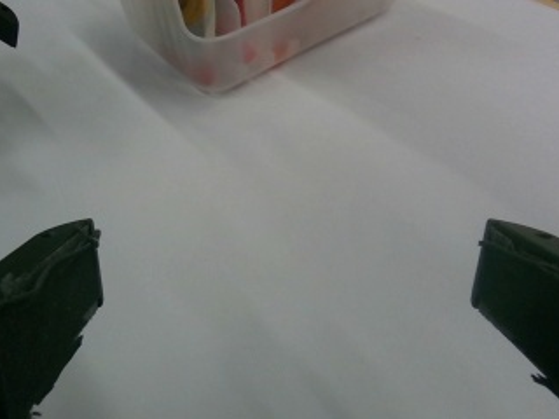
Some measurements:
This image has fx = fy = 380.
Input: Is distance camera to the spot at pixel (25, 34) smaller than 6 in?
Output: nope
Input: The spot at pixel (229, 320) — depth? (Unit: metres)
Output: Close to 0.186 m.
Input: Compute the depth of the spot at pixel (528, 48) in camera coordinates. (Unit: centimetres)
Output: The camera is 32.6 cm from the spot at pixel (528, 48).
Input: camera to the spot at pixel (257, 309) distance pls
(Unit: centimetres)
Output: 19.0 cm from the camera.
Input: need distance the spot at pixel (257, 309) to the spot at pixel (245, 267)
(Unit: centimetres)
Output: approx 2.4 cm
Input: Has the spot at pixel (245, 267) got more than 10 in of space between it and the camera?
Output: nope
